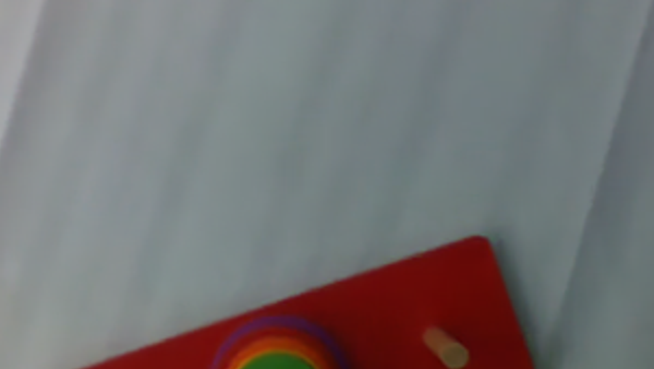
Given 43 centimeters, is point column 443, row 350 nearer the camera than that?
Yes
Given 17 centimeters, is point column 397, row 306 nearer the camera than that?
No
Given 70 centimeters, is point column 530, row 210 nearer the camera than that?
Yes
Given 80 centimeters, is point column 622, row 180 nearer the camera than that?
Yes
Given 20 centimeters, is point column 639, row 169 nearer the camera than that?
No
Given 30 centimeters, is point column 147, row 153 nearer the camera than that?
No
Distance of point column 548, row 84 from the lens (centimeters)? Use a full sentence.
The depth of point column 548, row 84 is 37.3 centimeters.
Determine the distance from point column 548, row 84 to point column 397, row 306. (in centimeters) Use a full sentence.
The estimated distance from point column 397, row 306 to point column 548, row 84 is 10.1 centimeters.
